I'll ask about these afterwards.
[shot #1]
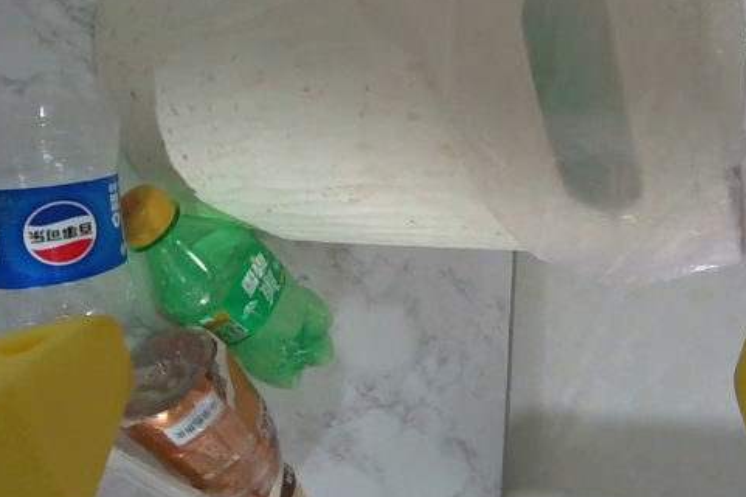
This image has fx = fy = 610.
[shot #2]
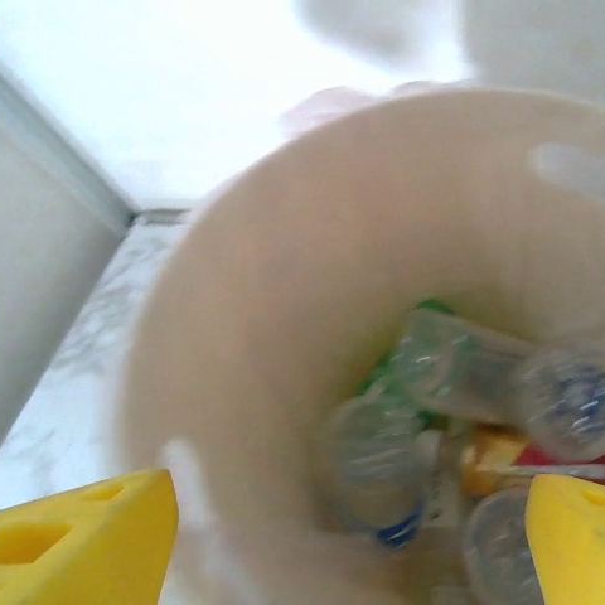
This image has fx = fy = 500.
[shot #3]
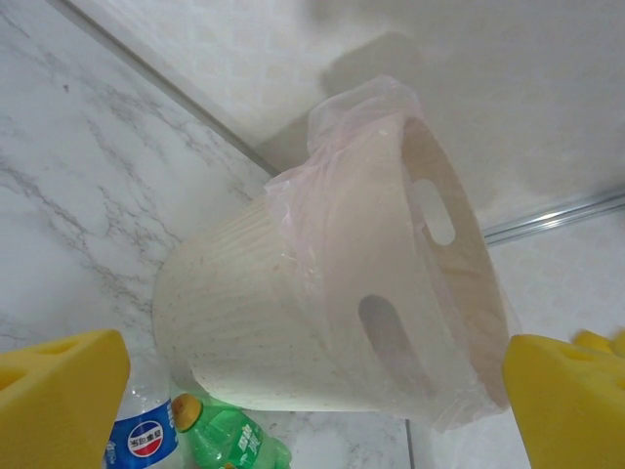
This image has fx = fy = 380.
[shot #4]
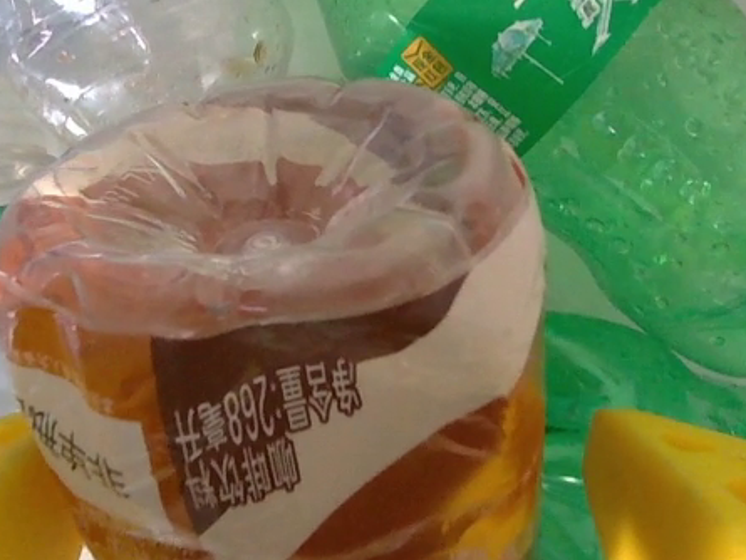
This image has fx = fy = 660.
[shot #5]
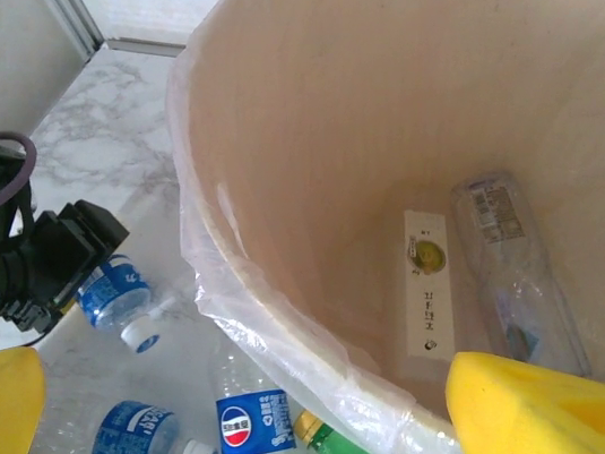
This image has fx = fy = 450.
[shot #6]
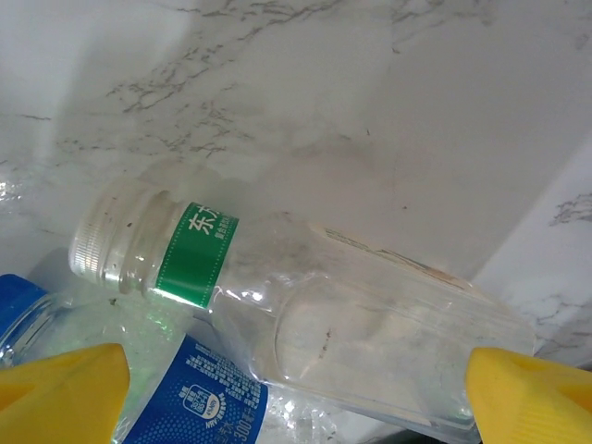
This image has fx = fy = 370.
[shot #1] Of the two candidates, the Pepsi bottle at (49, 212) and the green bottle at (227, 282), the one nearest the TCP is the Pepsi bottle.
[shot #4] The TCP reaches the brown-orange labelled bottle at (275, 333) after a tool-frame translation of 0.6cm left, 3.5cm up and 2.1cm back.
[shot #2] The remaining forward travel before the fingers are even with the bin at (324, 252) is 24.1cm.
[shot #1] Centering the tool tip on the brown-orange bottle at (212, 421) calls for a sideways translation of 10.8cm left.
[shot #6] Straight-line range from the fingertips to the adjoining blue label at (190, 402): 5.8cm.
